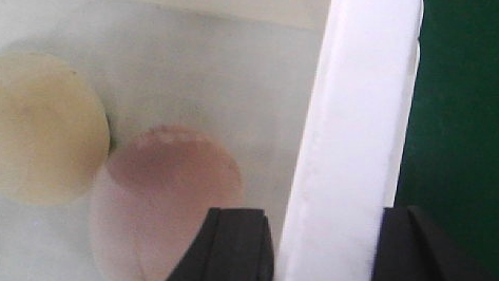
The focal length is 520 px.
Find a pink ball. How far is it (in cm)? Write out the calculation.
Pixel: (158, 185)
Endpoints: (95, 260), (214, 142)
Span in the image = sqrt((214 - 95)**2 + (260 - 142)**2) = 168 px
Physical span ~ 8.2 cm
Depth = focal length * physical span / span in the image = 520 * 8.2 / 168 = 25.4 cm
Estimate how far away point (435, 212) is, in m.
0.35
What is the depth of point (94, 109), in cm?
30.2
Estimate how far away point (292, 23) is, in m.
0.33
